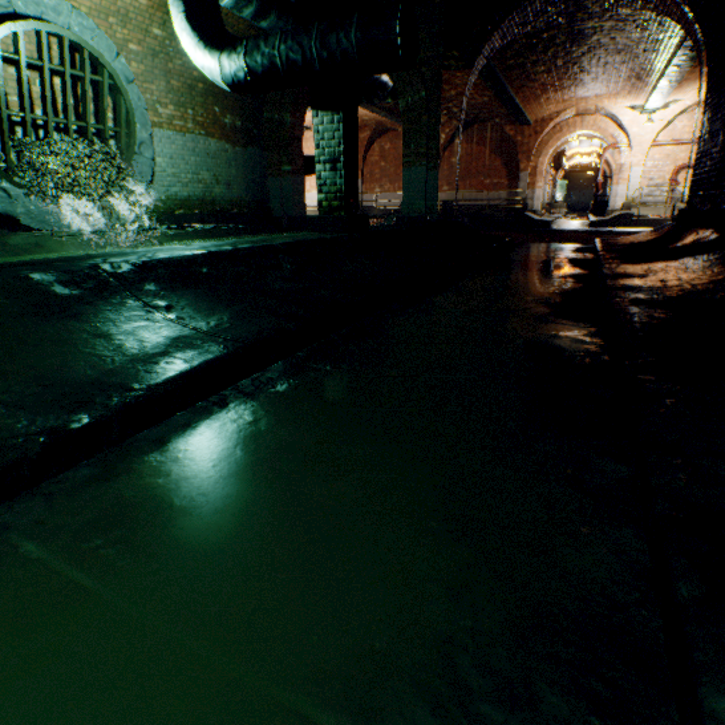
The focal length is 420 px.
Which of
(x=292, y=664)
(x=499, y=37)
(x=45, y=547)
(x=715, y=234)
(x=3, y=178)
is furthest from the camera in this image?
(x=499, y=37)

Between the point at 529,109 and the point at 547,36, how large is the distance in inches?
303

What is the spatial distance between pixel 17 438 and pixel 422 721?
1379mm

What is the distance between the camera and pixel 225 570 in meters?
1.03

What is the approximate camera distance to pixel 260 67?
4.93 metres

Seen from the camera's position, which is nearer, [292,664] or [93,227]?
[292,664]

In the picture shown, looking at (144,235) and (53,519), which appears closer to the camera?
(53,519)

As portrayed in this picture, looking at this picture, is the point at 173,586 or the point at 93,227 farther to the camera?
the point at 93,227

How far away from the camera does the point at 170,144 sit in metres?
8.61

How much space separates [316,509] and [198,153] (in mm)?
10138

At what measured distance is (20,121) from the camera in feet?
20.8

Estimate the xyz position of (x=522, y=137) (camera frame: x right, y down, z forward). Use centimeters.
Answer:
(798, -1126, 2059)

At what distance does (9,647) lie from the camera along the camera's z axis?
86 cm

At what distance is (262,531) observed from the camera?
1.14m

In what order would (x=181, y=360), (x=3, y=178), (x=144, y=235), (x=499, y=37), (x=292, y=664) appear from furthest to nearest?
(x=499, y=37)
(x=144, y=235)
(x=3, y=178)
(x=181, y=360)
(x=292, y=664)

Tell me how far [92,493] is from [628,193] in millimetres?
24466

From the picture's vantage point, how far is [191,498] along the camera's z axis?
127 centimetres

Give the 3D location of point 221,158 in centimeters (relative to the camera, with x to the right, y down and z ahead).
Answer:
(-335, -483, 984)

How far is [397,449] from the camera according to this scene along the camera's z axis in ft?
4.92

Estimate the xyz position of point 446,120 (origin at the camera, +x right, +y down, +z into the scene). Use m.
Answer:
(4.17, -12.03, 20.43)

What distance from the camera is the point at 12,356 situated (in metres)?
1.85

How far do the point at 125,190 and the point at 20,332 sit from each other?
6.98m

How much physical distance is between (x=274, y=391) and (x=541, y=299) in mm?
2790
